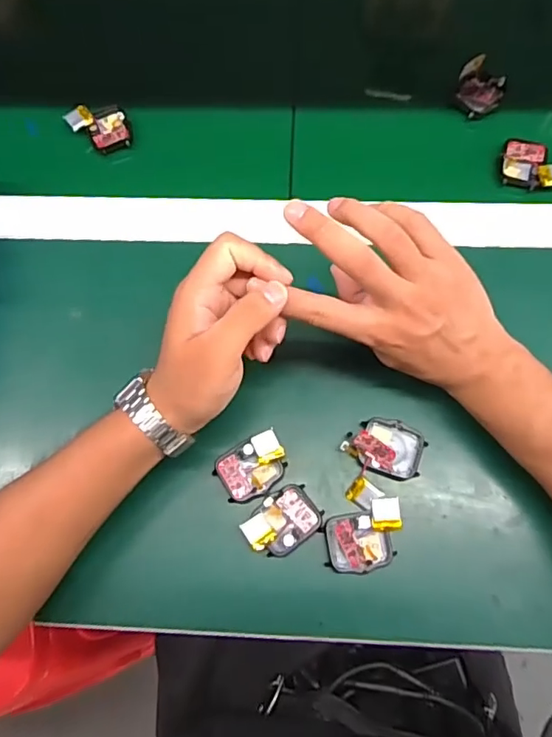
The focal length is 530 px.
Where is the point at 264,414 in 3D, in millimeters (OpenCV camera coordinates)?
(-9, 35, 403)

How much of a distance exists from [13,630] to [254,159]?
0.430m

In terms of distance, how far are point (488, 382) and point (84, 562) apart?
0.293 meters

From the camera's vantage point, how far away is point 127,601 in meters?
0.377

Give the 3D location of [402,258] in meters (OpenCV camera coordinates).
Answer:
(0.073, -0.064, 0.307)

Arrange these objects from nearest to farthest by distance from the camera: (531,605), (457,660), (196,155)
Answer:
(531,605), (457,660), (196,155)

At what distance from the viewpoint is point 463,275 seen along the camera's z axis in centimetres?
33.3

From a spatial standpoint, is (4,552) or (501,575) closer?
(4,552)

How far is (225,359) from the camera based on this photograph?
0.300 meters

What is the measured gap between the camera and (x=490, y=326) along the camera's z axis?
0.346 m

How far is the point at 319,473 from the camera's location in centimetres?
39.0

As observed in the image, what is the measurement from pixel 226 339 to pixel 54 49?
1.168 m

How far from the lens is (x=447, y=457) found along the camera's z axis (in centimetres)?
39.1

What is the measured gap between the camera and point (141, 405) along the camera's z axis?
32.6 centimetres

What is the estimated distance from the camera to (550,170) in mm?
441

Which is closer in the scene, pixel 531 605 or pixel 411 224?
pixel 411 224

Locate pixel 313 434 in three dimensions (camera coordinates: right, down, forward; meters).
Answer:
(0.028, 0.050, 0.400)

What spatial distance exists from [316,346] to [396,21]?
89.4 cm

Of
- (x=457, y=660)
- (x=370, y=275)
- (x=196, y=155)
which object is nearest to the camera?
(x=370, y=275)

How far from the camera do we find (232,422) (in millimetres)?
395

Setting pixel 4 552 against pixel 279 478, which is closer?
pixel 4 552

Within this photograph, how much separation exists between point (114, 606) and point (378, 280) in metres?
0.284

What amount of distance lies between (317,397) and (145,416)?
0.467 ft
